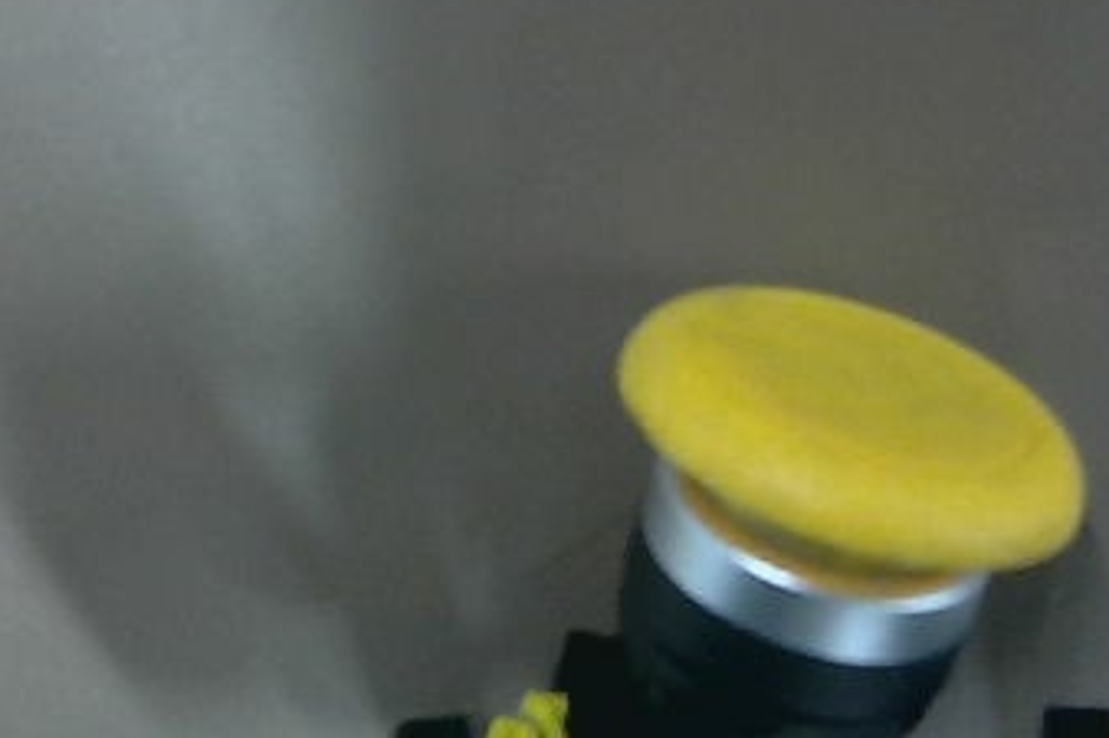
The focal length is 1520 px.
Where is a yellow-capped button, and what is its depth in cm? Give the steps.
Location: (861, 441)
Edges: (624, 348), (1078, 529)
Span in pixels = sqrt((1078 - 624)^2 + (529 - 348)^2) = 489 px
Real span ≈ 4.3 cm
Distance = focal length * real span / span in pixels = 1520 * 4.3 / 489 = 13.4 cm
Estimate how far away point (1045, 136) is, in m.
0.141
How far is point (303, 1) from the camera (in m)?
0.135
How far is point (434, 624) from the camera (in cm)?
15.4
